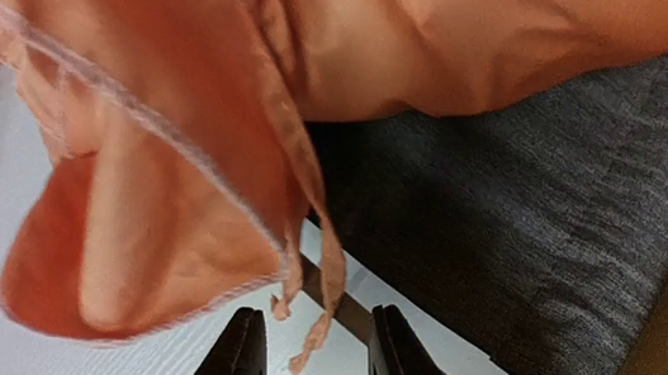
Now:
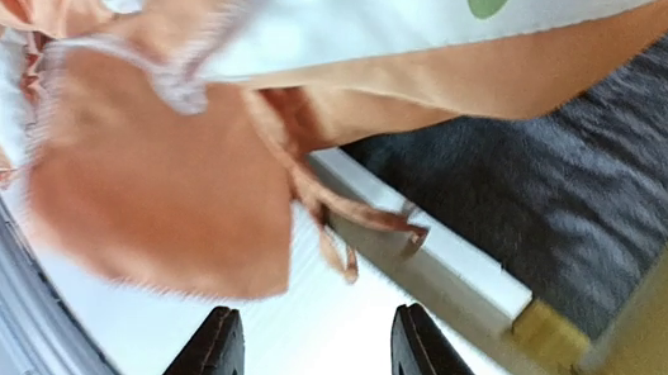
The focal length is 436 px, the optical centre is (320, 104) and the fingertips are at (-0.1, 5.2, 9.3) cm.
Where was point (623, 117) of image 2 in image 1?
[604, 213]
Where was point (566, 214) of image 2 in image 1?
[556, 301]
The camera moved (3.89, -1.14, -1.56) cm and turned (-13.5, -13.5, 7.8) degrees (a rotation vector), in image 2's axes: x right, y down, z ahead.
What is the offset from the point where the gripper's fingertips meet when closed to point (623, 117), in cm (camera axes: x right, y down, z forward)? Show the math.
Same point in image 1: (604, 213)
Lens distortion: too large to triangulate
Depth ≈ 14.2 cm
Right of the camera ≈ 11.8 cm
Down from the camera ≈ 0.5 cm
Offset = (right, down, depth) - fingertips = (11.8, 0.5, 14.2) - (-0.1, 5.2, 9.3) = (11.9, -4.7, 4.9) cm
Between the fingers? no
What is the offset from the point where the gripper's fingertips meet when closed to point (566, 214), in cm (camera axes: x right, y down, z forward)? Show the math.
Same point in image 1: (556, 301)
Lens distortion: too large to triangulate
Depth ≈ 14.4 cm
Right of the camera ≈ 9.4 cm
Down from the camera ≈ 4.2 cm
Offset = (right, down, depth) - fingertips = (9.4, 4.2, 14.4) - (-0.1, 5.2, 9.3) = (9.5, -1.0, 5.1) cm
Between the fingers? no
